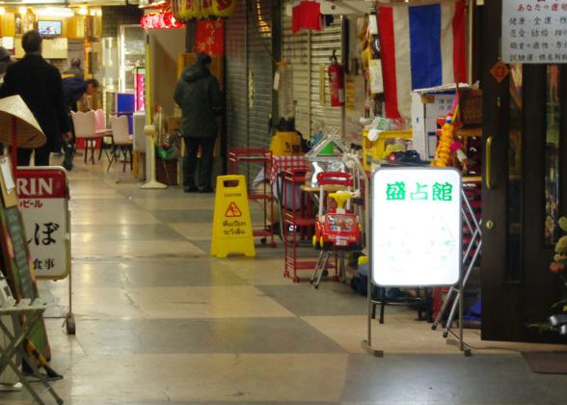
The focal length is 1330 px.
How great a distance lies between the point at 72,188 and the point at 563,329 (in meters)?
14.9

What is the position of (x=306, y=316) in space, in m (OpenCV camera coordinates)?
(0.17, 0.87, 10.17)

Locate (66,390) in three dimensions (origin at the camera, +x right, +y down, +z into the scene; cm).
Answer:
(-127, 110, 777)

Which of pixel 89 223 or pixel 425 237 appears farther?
pixel 89 223

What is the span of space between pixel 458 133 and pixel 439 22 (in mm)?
1827

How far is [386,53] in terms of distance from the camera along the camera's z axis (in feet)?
38.4

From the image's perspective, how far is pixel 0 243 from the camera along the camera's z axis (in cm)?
797

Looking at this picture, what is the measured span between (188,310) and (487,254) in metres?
2.66

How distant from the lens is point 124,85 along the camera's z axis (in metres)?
29.7

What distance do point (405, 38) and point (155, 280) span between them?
10.1 ft

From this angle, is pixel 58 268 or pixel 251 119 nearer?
pixel 58 268

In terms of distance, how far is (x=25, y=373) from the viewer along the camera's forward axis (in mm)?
8133

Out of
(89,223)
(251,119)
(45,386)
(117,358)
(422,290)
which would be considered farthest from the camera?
(251,119)

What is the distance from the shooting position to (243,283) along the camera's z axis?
11.8m

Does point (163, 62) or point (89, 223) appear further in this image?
point (163, 62)

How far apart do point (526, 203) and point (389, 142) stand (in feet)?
8.93

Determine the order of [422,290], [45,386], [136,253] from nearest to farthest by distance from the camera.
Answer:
[45,386] → [422,290] → [136,253]

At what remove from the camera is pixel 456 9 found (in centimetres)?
1102

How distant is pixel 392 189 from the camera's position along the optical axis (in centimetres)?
863

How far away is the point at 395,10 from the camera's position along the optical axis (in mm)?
11478

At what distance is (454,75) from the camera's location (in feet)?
36.4

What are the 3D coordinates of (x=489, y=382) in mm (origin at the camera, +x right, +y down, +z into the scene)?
(1228, 1073, 7949)

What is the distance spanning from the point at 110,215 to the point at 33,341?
8803mm
